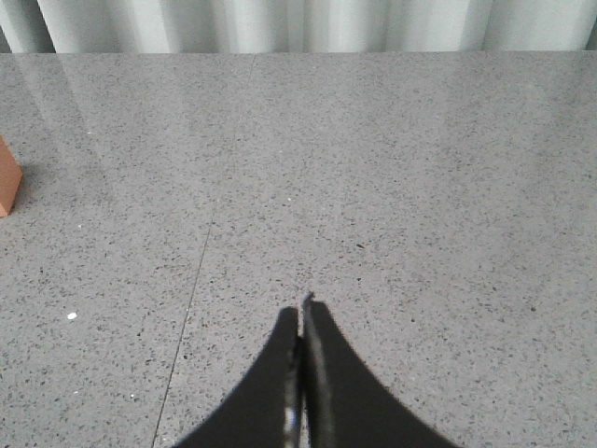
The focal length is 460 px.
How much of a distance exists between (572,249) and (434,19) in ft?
1.240

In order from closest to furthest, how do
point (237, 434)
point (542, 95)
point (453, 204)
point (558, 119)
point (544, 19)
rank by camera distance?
point (237, 434) → point (453, 204) → point (558, 119) → point (542, 95) → point (544, 19)

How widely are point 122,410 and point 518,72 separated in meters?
0.559

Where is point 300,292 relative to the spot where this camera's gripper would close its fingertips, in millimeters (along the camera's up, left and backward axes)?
(-25, -1, -212)

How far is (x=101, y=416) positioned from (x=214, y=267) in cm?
12.2

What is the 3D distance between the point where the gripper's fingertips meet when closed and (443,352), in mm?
206

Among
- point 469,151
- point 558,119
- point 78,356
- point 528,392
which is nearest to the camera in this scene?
point 528,392

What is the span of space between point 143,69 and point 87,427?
459mm

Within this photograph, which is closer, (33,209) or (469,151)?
(33,209)

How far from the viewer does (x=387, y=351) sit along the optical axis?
29.4 cm

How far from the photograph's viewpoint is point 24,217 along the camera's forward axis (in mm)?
393

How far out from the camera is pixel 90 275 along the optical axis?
0.344m

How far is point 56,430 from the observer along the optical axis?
262mm

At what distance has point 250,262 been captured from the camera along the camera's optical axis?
350 millimetres

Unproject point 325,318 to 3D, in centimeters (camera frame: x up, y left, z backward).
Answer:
(-2.4, -0.7, -10.4)

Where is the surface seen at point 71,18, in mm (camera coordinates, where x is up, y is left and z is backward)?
(261, 300, -621)

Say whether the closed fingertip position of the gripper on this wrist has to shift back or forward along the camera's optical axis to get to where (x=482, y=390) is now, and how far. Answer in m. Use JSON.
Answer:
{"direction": "forward", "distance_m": 0.158}

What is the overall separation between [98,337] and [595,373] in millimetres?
314

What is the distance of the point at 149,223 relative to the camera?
38.4 centimetres

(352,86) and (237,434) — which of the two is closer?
(237,434)

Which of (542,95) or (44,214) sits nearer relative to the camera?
(44,214)

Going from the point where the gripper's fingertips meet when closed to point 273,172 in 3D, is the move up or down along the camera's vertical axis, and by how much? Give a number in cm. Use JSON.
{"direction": "up", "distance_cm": 7.1}

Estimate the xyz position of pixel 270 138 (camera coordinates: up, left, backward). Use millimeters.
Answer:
(77, 25, -474)

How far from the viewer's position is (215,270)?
1.134 ft

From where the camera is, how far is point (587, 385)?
275 mm

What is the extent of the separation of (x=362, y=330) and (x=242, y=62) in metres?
0.427

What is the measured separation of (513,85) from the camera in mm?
546
